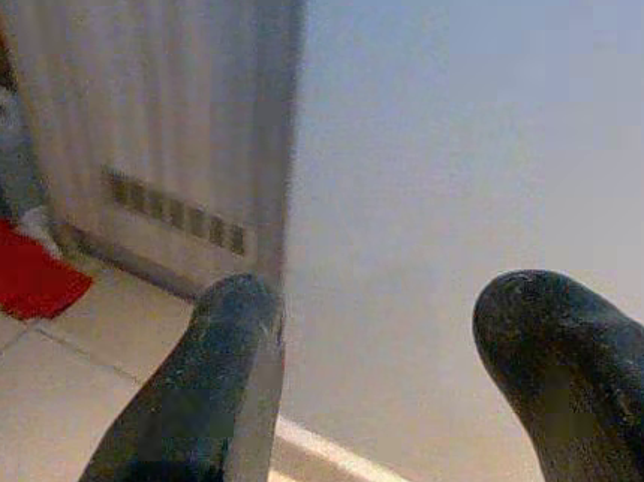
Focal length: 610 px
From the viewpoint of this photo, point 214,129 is 76 centimeters away.
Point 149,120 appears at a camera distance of 80 centimeters.
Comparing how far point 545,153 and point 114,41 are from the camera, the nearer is point 545,153.
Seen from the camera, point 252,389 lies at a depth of 7 centimeters.
